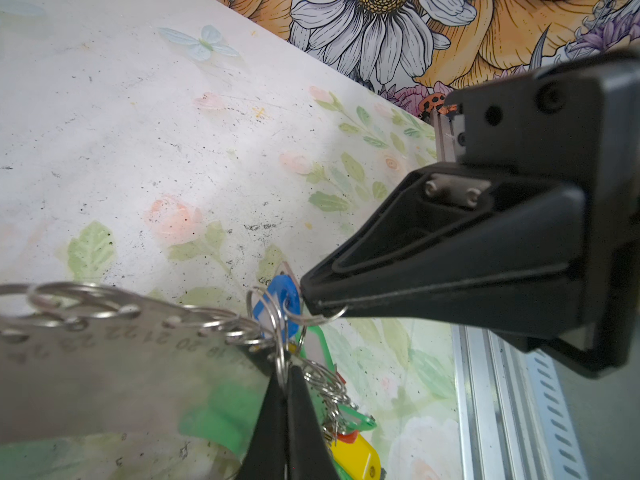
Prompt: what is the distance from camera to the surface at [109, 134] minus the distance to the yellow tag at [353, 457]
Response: around 60 mm

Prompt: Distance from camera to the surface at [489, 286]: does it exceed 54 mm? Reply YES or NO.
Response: YES

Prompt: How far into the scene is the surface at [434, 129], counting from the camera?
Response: around 565 mm

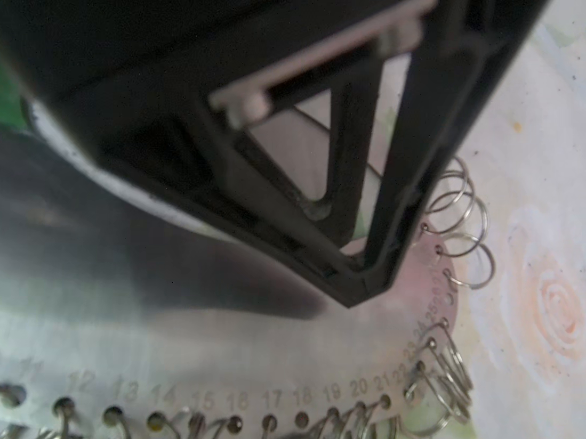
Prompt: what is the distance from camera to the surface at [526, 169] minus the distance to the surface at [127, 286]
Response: around 95 mm

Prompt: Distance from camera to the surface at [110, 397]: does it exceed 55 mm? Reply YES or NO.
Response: YES

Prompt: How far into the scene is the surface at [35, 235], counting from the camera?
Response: around 85 mm

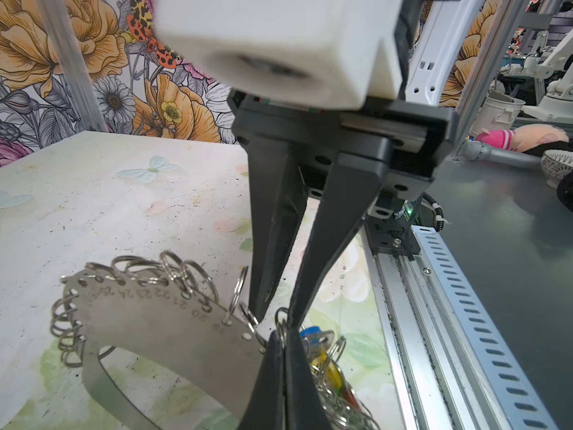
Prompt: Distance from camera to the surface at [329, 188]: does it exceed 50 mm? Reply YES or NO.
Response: YES

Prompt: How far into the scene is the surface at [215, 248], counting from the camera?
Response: around 344 mm

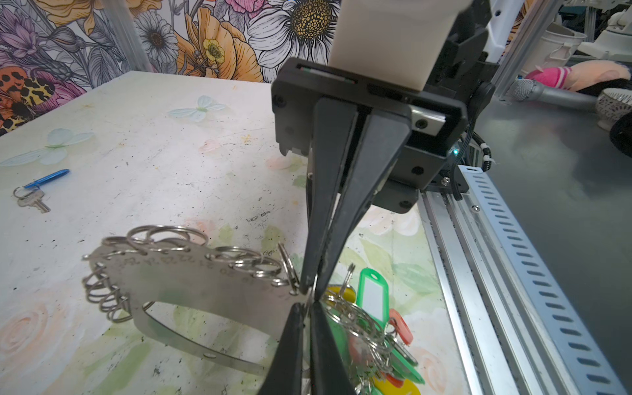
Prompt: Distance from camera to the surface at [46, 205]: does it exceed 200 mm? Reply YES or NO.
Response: YES

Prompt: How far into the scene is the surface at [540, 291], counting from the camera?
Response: around 236 mm

